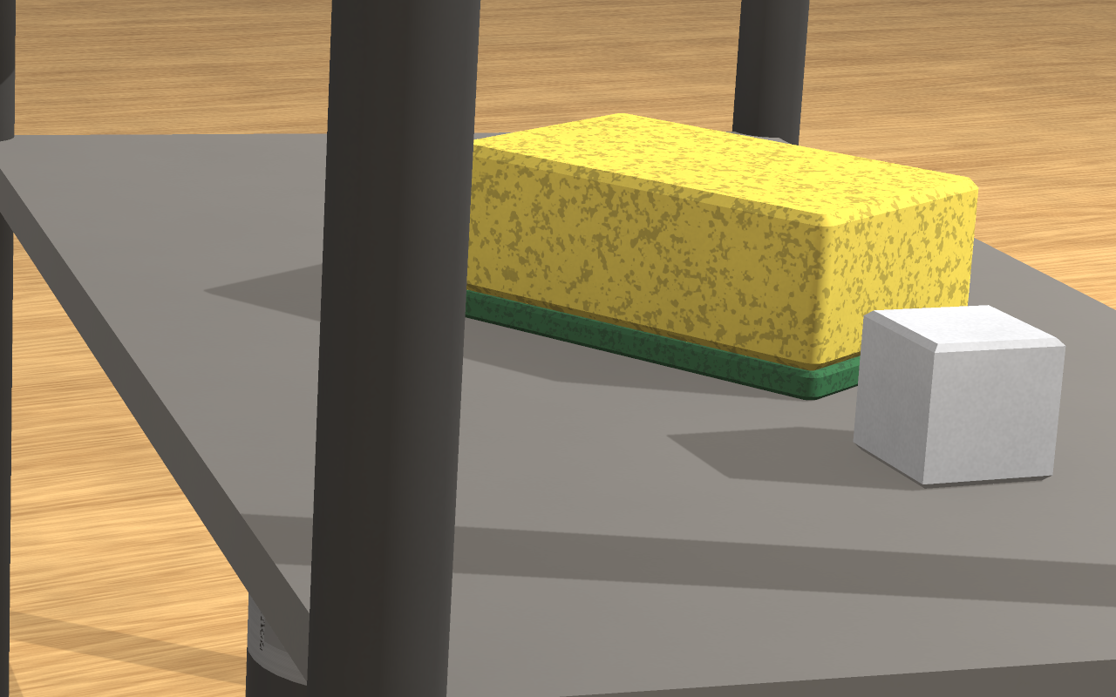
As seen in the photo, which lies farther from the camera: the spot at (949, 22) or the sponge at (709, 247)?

The spot at (949, 22)

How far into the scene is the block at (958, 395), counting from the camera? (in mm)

About 553 mm

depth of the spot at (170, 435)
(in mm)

About 579 mm

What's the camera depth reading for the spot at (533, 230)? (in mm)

About 646 mm

